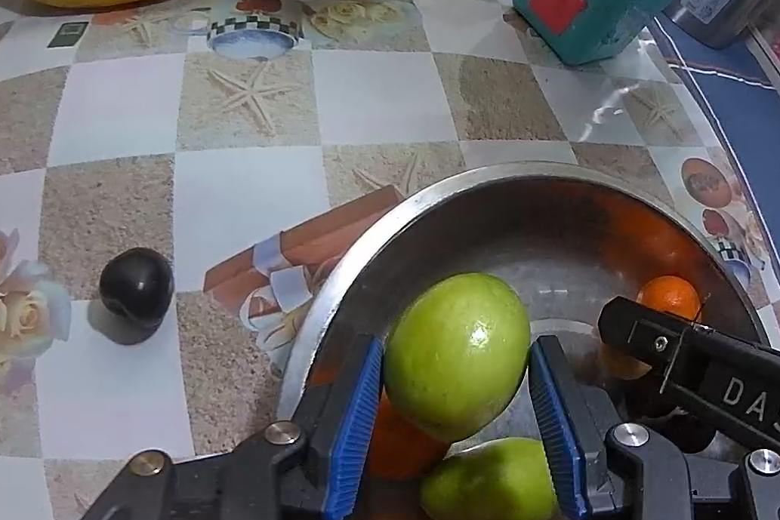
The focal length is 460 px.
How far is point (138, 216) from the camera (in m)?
0.16
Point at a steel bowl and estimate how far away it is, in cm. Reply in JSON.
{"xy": [443, 198], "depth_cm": 17.1}
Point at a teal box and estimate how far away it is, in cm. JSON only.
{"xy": [587, 2], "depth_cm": 25.1}
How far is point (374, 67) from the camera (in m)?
0.23
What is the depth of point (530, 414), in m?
0.18
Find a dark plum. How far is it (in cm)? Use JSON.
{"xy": [135, 287], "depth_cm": 13.0}
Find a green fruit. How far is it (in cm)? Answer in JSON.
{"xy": [456, 357], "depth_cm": 10.9}
